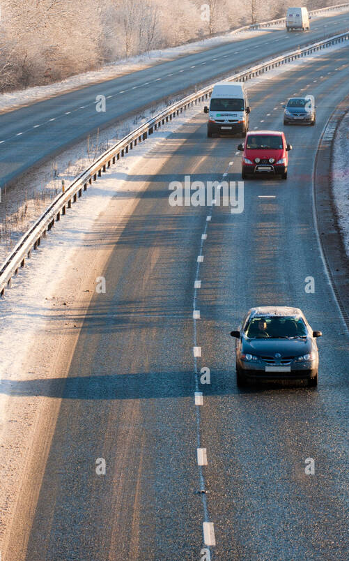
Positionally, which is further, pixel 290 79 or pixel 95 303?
pixel 290 79

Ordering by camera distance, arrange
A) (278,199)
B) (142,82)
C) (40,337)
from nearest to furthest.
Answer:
(40,337) → (278,199) → (142,82)

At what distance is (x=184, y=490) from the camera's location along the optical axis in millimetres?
14348

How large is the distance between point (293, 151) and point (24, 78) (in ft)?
124

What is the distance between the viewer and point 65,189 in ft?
117

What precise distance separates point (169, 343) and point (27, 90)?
51.7 meters

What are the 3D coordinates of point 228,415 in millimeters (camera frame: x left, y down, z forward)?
(-940, 2351, 17085)

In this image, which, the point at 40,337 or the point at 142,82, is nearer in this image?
the point at 40,337

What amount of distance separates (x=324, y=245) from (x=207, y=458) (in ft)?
50.2

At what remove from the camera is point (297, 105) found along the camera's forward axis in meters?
53.1

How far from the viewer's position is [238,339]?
1884 cm

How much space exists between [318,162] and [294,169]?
204 cm

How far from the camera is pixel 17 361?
1970 centimetres

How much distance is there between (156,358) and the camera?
20203 millimetres

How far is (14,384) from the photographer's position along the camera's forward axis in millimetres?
18478

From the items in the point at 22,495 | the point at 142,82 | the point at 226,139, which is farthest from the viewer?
the point at 142,82

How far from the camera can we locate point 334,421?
16.8 meters

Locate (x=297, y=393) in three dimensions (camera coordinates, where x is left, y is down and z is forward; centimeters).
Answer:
(-229, 211, 1817)

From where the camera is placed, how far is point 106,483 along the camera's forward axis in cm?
1464

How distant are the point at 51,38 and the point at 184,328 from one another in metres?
60.5

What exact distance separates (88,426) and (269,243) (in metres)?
14.0

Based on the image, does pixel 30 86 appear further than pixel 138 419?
Yes

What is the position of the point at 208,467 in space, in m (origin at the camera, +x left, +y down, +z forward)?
(-0.53, 2.87, 15.08)
